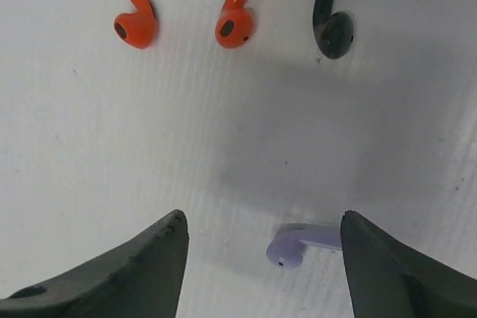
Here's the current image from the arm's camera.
Prompt: How far left or right should I steer the arm to line up with the lavender earbud? [inches]
Response: 0.3 in to the right

